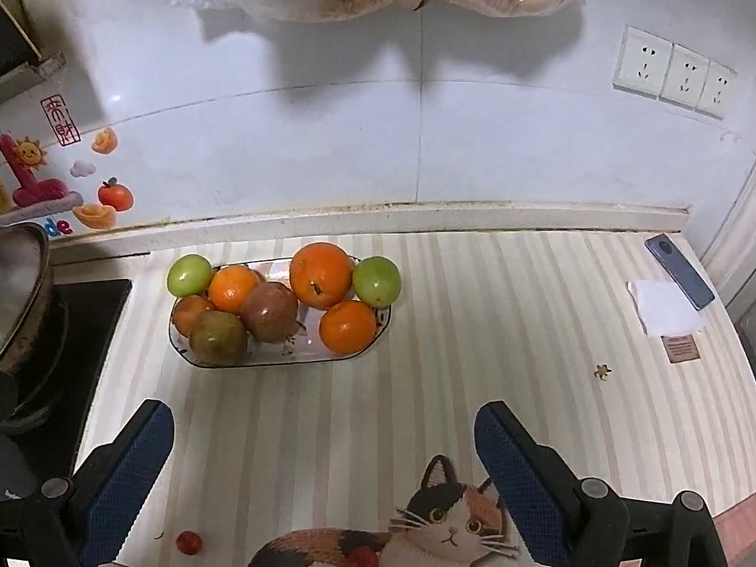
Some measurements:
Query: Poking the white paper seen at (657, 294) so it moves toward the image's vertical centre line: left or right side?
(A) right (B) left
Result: (A)
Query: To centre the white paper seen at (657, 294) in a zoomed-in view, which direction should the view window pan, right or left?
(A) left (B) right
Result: (B)
